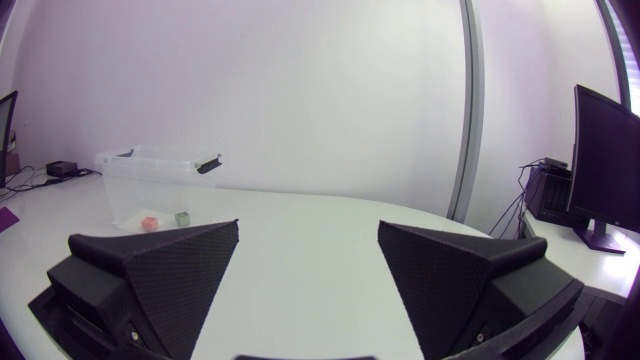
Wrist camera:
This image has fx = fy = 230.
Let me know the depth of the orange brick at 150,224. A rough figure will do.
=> Approx. 380 millimeters.
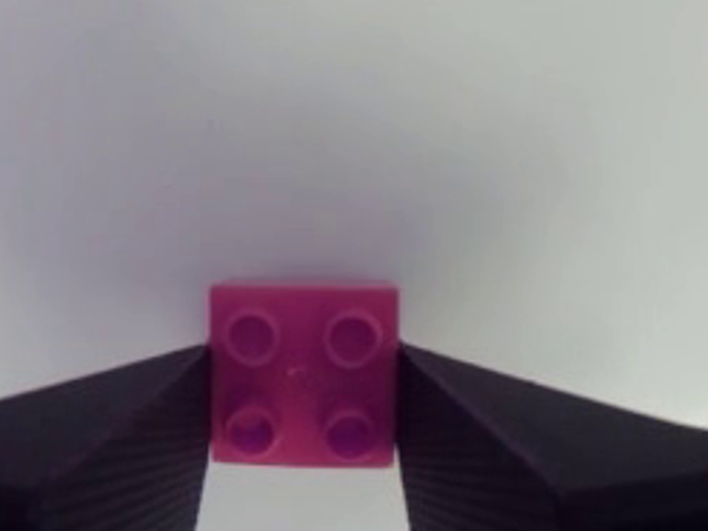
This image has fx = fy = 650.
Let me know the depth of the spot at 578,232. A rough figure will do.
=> Approx. 136 millimeters.
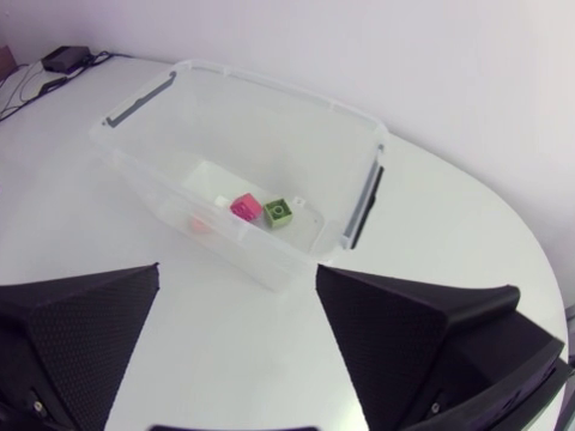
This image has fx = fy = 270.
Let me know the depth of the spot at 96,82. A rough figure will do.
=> Approx. 571 millimeters.
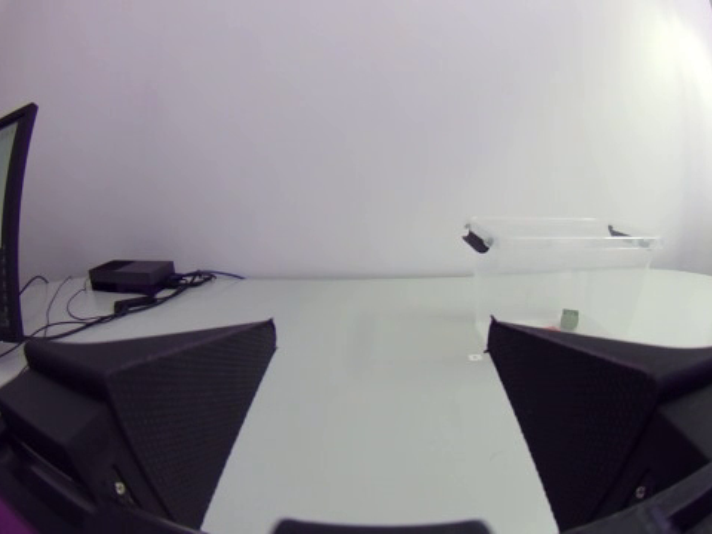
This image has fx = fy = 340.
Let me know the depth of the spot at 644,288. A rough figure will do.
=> Approx. 592 millimeters.
